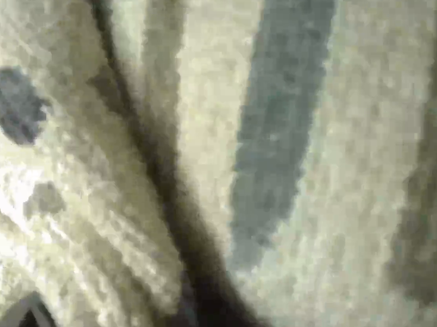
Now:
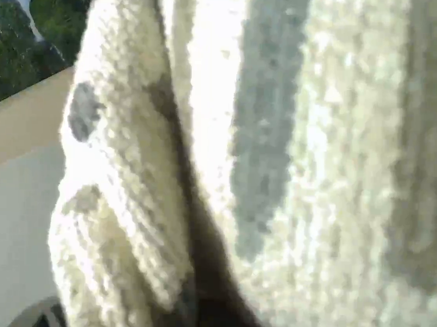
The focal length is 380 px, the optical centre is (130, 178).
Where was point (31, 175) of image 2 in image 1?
out of view
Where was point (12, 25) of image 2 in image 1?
out of view
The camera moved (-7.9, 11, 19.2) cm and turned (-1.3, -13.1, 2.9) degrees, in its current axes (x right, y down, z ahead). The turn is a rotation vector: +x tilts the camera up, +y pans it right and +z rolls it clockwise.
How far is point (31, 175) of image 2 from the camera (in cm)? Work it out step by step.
Match in image 1: out of view, so can't triangulate
Depth by eye ~ 186.2 cm
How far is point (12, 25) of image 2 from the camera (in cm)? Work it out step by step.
Match in image 1: out of view, so can't triangulate
Depth by eye ~ 152.4 cm
